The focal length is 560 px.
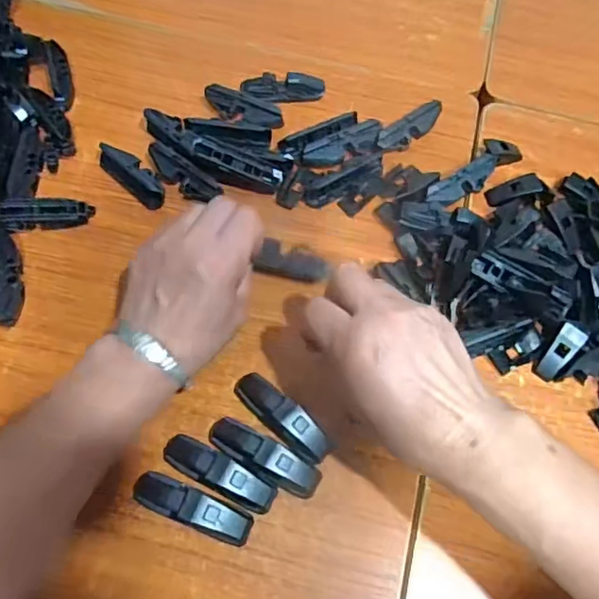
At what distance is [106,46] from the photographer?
1.741 ft

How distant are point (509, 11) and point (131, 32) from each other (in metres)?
0.378

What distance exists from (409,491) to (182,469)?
14.5cm

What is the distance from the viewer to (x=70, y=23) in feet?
1.787

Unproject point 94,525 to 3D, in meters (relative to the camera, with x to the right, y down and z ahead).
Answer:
(-0.126, 0.139, 0.344)

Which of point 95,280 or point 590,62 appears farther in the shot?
point 590,62

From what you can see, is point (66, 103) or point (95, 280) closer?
point (95, 280)

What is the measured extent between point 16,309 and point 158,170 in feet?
0.505

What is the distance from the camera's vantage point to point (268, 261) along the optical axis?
16.58 inches

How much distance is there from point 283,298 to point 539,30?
1.293 feet

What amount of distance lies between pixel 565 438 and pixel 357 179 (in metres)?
0.247

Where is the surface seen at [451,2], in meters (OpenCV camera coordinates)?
(0.156, -0.305, 0.576)

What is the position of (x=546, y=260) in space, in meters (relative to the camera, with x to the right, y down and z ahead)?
(0.185, -0.029, 0.420)

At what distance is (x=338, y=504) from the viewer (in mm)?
354

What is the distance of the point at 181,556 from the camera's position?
341 millimetres

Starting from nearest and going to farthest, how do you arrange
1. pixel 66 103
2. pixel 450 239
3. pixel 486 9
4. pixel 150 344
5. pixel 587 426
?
pixel 150 344, pixel 587 426, pixel 450 239, pixel 66 103, pixel 486 9

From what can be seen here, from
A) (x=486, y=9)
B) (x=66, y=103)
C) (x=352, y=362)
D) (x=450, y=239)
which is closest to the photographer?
(x=352, y=362)

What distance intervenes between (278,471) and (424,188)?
9.67 inches

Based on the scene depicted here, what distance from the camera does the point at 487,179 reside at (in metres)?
0.472

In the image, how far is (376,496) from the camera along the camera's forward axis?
357 millimetres

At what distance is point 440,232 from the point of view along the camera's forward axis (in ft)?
1.419

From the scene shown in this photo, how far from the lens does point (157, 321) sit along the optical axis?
344 mm

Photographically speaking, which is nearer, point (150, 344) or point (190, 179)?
point (150, 344)
